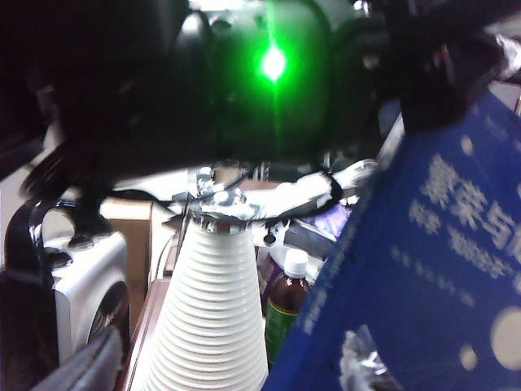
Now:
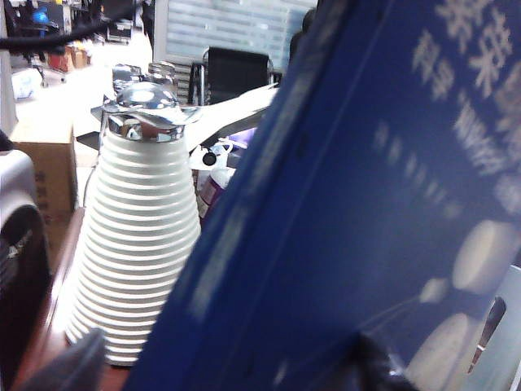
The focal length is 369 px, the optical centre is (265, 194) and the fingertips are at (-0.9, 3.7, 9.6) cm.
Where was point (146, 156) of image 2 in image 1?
[220, 246]
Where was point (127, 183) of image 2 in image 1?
[204, 268]
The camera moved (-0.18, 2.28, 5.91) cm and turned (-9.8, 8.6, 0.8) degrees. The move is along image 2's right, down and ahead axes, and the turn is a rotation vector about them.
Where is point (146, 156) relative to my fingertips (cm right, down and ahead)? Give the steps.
Match in image 1: (220, 246)
Lens distortion: small
Without the rotation = (220, 246) rotated by (9.8, -8.6, -0.8) degrees = (163, 184)
Parallax in y = 184 - 156 = 28 px
Pixels from centre = 184 - 194 = -10 px
Depth = (focal length * move down - pixels from centre * move ahead) / parallax = (369 * 2.28 - (-10) * 5.91) / 28 = (841.32 - (-59.1)) / 28 = 900.42 / 28 = 32.2 cm
Right of the camera ~ -10.2 cm
Down from the camera ~ -3.2 cm
Offset = (right, down, depth) - fingertips = (-10.2, -3.2, 32.2) - (-0.9, 3.7, 9.6) = (-9.3, -6.9, 22.6) cm
Would closing now pinch that exact spot? no
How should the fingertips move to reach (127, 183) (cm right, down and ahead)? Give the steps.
Match in image 1: (204, 268)
Lens distortion: small
Without the rotation = (204, 268) rotated by (9.8, -8.6, -0.8) degrees = (148, 207)
Parallax in y = 207 - 183 = 24 px
Pixels from centre = 207 - 194 = 13 px
Depth = (focal length * move down - pixels from centre * move ahead) / parallax = (369 * 2.28 - 13 * 5.91) / 24 = (841.32 - 76.83) / 24 = 764.49 / 24 = 31.9 cm
Right of the camera = (x - centre x) * depth / focal length = (127 - 265) * 31.9 / 369 = -11.9 cm
Down from the camera = (y - centre y) * depth / focal length = (183 - 194) * 31.9 / 369 = -1.0 cm
Offset = (right, down, depth) - fingertips = (-11.9, -1.0, 31.9) - (-0.9, 3.7, 9.6) = (-11.0, -4.7, 22.3) cm
Would closing now pinch that exact spot? no
